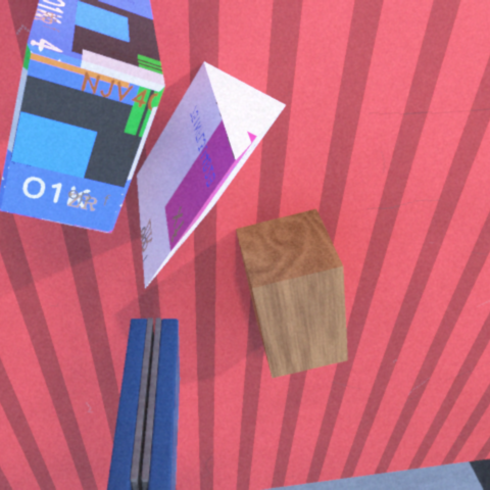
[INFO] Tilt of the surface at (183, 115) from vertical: 0 degrees
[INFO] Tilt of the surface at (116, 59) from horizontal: 90 degrees
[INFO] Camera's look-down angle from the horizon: 47 degrees
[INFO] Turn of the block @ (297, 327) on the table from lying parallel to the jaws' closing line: 77 degrees
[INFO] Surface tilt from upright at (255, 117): 0 degrees
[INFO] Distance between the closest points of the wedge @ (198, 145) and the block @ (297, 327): 15 millimeters
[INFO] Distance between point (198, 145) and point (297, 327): 88 millimeters
